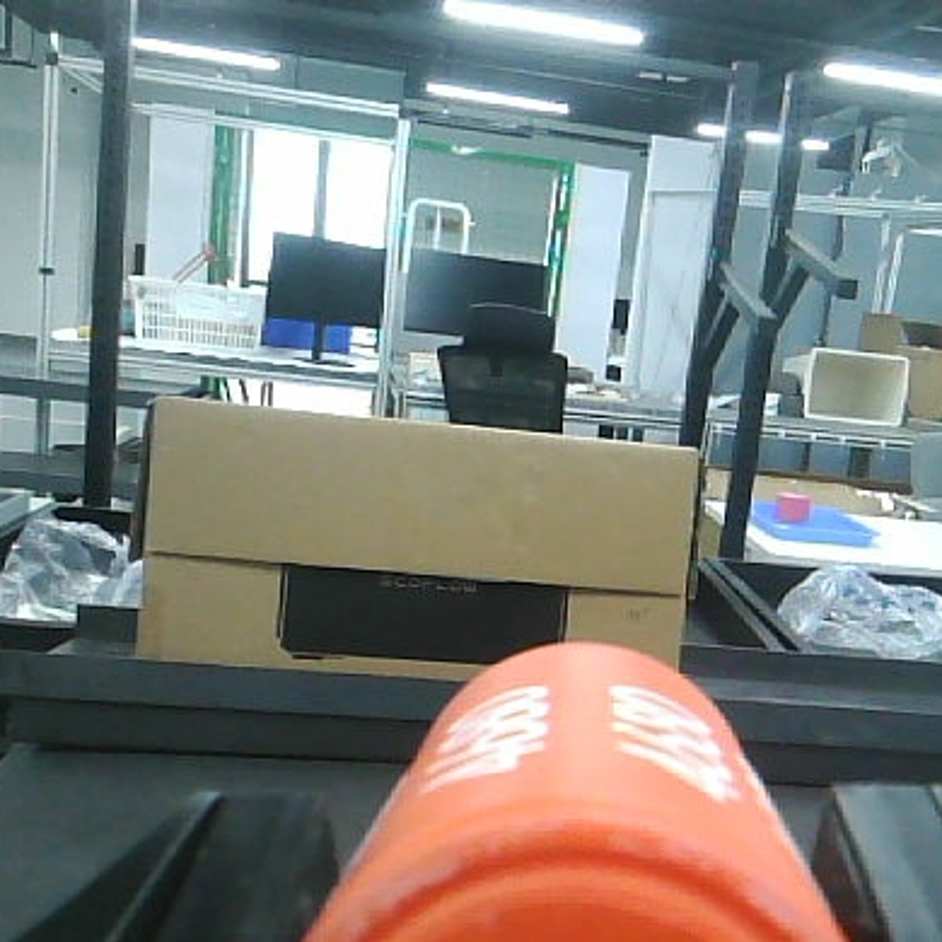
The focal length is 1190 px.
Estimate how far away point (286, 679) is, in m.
0.954
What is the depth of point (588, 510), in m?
0.996
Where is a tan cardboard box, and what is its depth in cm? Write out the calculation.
Position in the image: (317, 542)
Edges: (147, 526), (688, 576)
Span in the image = √((688 − 147)² + (576 − 526)²) = 543 px
True span ≈ 44.1 cm
Distance from the camera = focal length × true span ÷ span in the image = 1190 × 44.1 ÷ 543 = 96.6 cm
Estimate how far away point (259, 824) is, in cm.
9.8
